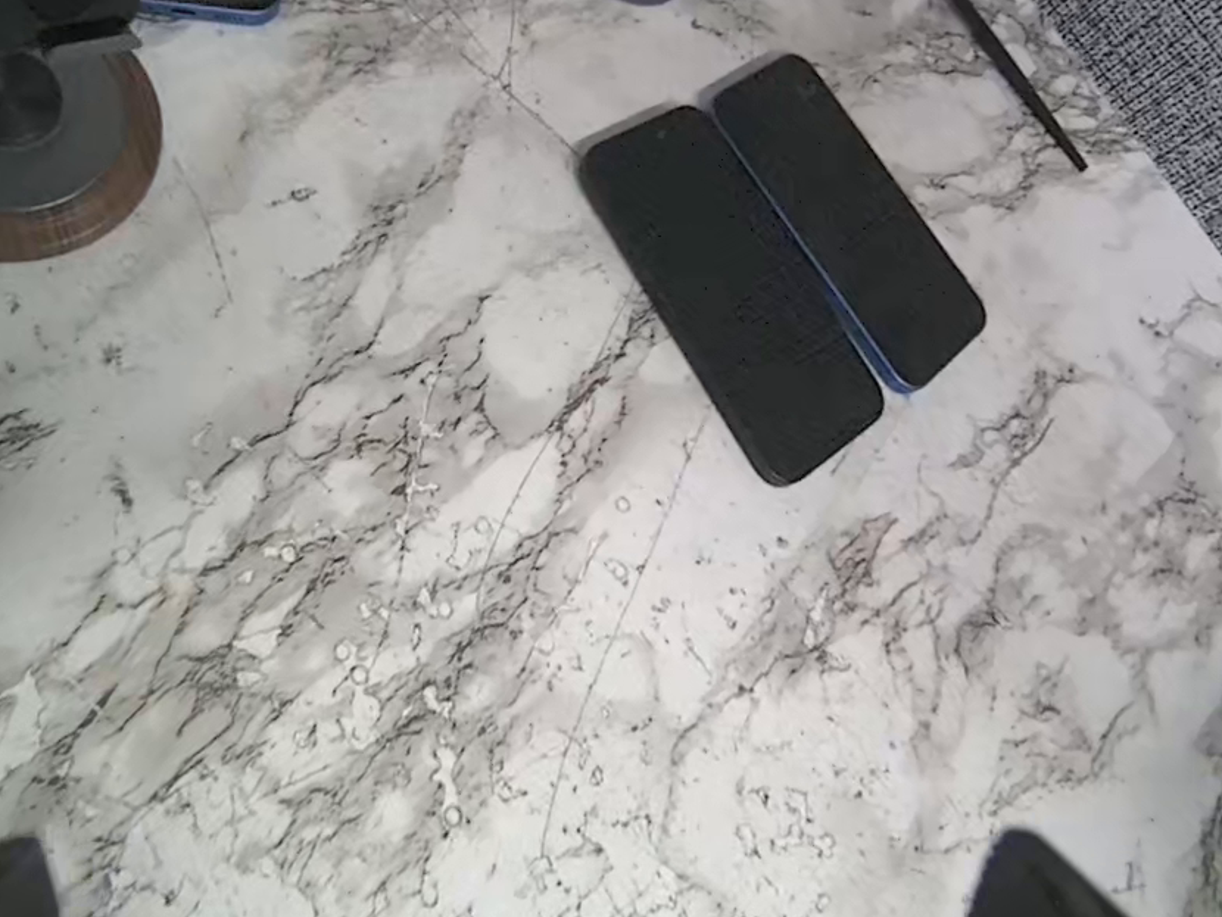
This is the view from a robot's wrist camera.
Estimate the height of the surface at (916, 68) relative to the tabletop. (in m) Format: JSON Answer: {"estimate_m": 0.000}
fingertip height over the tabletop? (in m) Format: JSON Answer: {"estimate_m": 0.207}
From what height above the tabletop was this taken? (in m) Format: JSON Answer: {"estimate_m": 0.308}
